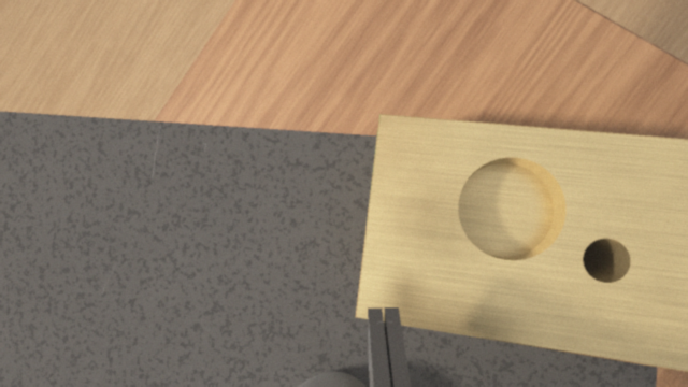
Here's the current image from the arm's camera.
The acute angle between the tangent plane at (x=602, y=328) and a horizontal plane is 0 degrees.
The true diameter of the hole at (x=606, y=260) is 1.6cm.
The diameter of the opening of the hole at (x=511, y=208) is 4.0cm.
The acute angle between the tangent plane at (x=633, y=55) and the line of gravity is 90 degrees.
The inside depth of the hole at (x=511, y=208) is 2.0cm.
